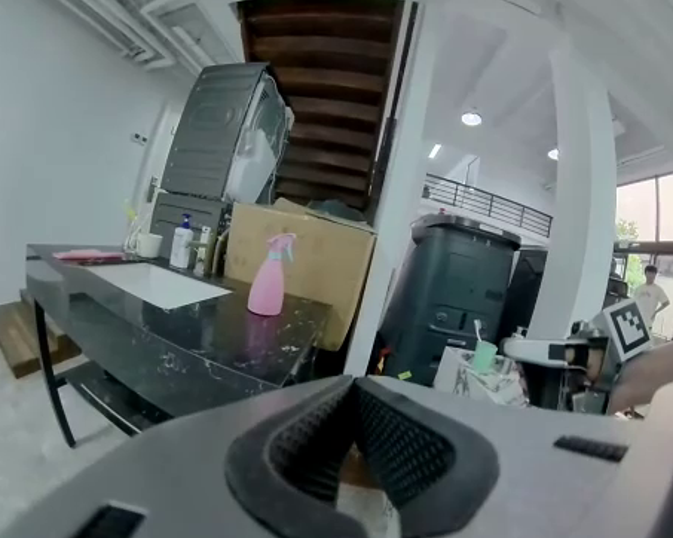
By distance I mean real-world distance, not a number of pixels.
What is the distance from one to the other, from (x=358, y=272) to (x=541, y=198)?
774.6 centimetres

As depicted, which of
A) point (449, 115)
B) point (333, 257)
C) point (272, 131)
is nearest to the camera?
point (333, 257)

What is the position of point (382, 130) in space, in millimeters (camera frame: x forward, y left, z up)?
(1901, -418, 1322)

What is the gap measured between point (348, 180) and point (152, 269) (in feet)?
7.79

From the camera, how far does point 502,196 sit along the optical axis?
535.0 centimetres

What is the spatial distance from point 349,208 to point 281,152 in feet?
2.19

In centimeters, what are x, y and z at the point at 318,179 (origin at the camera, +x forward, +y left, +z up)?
(268.7, 23.0, 111.8)

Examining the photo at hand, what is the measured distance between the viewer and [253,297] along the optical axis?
52.8 centimetres

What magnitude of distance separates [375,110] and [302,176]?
1229 mm

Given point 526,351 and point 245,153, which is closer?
point 526,351

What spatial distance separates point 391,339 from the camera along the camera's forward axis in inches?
45.57

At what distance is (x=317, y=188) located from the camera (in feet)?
9.42

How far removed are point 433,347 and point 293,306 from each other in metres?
0.76

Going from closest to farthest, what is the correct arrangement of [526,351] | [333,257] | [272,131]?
[526,351] → [333,257] → [272,131]

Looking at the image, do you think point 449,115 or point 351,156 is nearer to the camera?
point 351,156

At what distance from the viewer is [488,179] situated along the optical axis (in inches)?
209.54

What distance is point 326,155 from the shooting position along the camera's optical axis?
2.41 meters

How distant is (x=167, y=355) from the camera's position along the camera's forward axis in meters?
0.30

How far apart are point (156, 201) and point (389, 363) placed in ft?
5.34

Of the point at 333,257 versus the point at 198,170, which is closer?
the point at 333,257

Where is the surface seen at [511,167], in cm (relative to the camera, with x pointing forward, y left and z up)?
(509.5, -503.1, 301.0)

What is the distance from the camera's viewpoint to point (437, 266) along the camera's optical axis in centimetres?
103.6

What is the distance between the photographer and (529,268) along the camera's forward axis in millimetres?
1096
